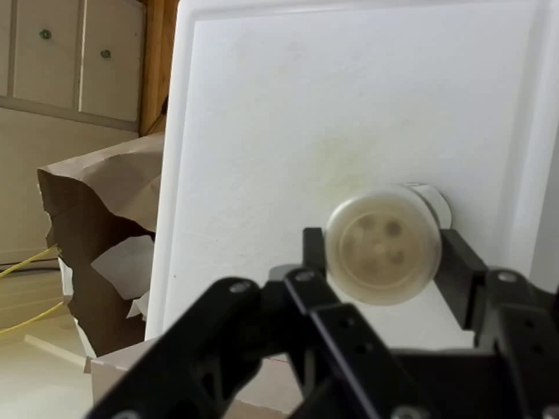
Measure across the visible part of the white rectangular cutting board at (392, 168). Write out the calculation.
True span ≈ 28.3 cm
Endpoints: (163, 168), (548, 168)
Span in the image = 548 - 163 = 385 px
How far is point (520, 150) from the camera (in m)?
0.24
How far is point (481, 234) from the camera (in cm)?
24.8
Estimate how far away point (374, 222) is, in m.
0.16
